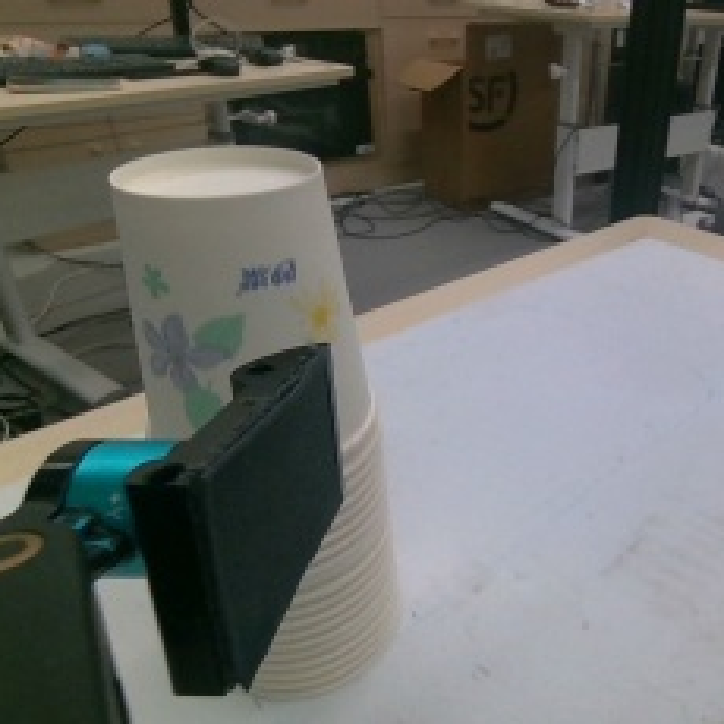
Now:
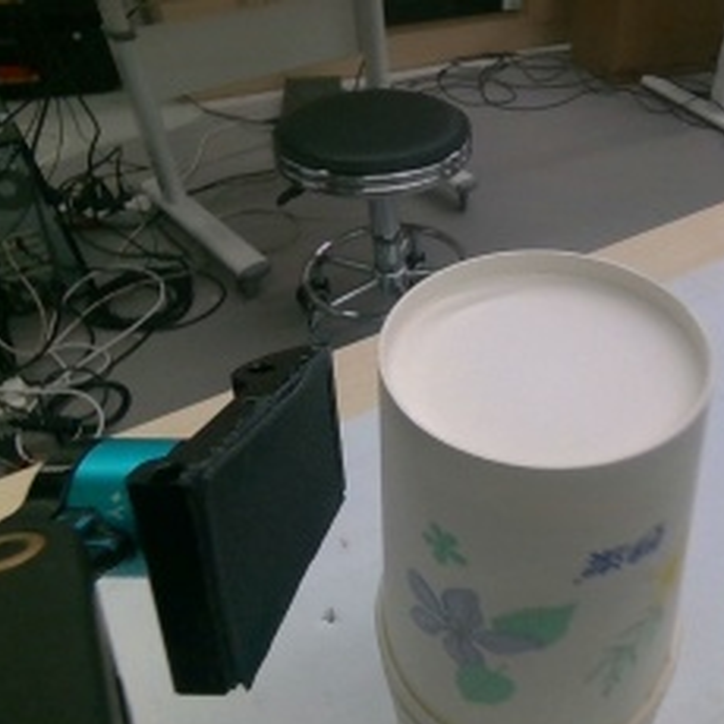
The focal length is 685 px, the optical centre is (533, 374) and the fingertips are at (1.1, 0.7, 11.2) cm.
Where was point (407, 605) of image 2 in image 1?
[148, 358]
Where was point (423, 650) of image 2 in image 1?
[165, 393]
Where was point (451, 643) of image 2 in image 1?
[175, 373]
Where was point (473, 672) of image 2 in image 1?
[194, 396]
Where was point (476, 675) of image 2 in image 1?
[196, 399]
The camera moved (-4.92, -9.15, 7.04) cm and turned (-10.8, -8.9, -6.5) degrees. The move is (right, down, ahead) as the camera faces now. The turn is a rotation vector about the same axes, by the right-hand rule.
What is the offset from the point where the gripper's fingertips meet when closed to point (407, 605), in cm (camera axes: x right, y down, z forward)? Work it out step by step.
Match in image 1: (148, 358)
Lens distortion: small
With the camera's turn undone = (148, 358) rotated by (10.8, 8.9, 6.5) degrees = (281, 196)
Shift in y = 196 − 605 = -409 px
Pixels from centre = 196 − 374 = -178 px
Depth = (focal length × move down − pixels from centre × move ahead) / shift = (685 × (-9.15) − (-178) × 7.04) / (-409) = (-6267.75 − (-1253.12)) / (-409) = -5014.63 / (-409) = 12.3 cm
Right of the camera = (x − centre x) × depth / focal length = (407 − 533) × 12.3 / 685 = -2.3 cm
Down from the camera = (y − centre y) × depth / focal length = (605 − 374) × 12.3 / 685 = 4.1 cm
Offset = (right, down, depth) − fingertips = (-2.3, 4.1, 12.3) − (1.1, 0.7, 11.2) = (-3.4, 3.4, 1.1) cm
If I closed now, would that point be between the fingertips? no
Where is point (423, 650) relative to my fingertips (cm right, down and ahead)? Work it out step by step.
Match in image 1: (165, 393)
Lens distortion: small
With the camera's turn undone = (165, 393) rotated by (10.8, 8.9, 6.5) degrees = (295, 232)
Shift in y = 232 − 650 = -418 px
Pixels from centre = 232 − 374 = -142 px
Depth = (focal length × move down − pixels from centre × move ahead) / shift = (685 × (-9.15) − (-142) × 7.04) / (-418) = (-6267.75 − (-999.68)) / (-418) = -5268.07 / (-418) = 12.6 cm
Right of the camera = (x − centre x) × depth / focal length = (423 − 533) × 12.6 / 685 = -2.0 cm
Down from the camera = (y − centre y) × depth / focal length = (650 − 374) × 12.6 / 685 = 5.1 cm
Offset = (right, down, depth) − fingertips = (-2.0, 5.1, 12.6) − (1.1, 0.7, 11.2) = (-3.1, 4.4, 1.4) cm
If I closed now, would that point be between the fingertips? no
